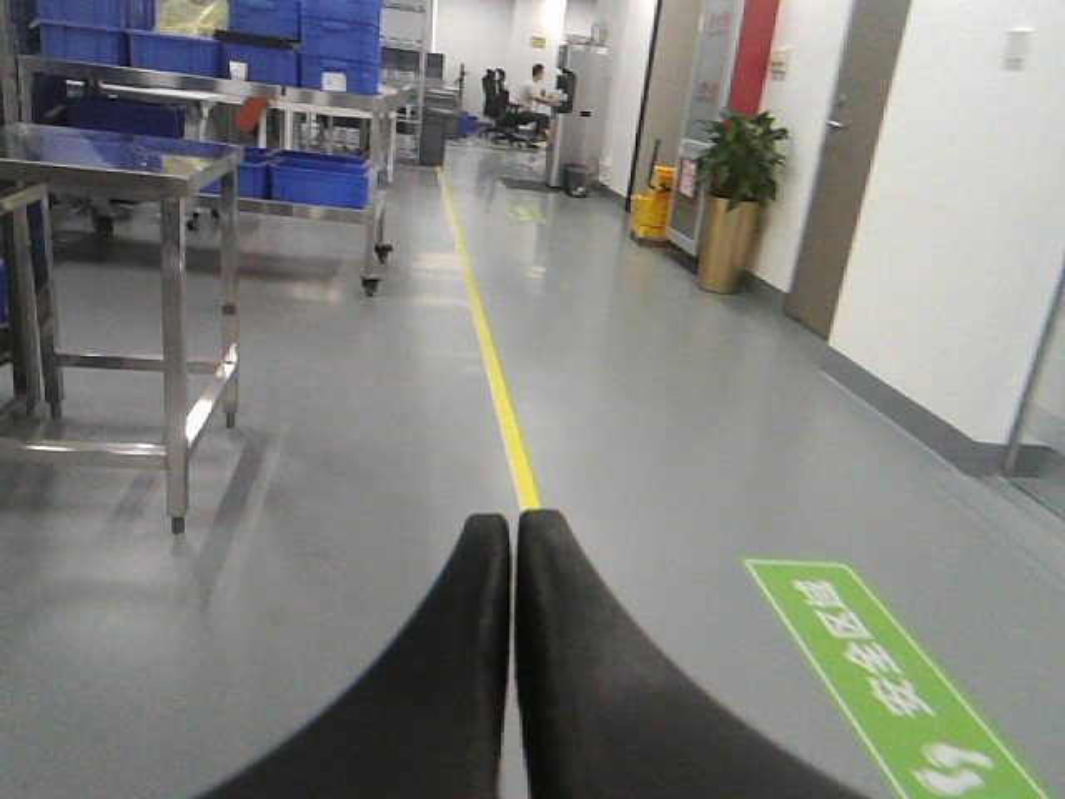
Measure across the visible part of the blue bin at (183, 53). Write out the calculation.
Physical size ≈ 35.3 cm
Endpoints: (130, 48), (219, 58)
Size in the image = sqrt((219 - 130)^2 + (58 - 48)^2) = 90 px
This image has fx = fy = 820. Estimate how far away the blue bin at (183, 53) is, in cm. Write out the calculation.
Depth = focal length * physical size / size in the image = 820 * 35.3 / 90 = 321.6 cm
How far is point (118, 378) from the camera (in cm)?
248.6
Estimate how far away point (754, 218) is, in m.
4.541
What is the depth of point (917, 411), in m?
2.885
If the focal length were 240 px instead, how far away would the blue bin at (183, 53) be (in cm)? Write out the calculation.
Depth = focal length * physical size / size in the image = 240 * 35.3 / 90 = 94.1 cm
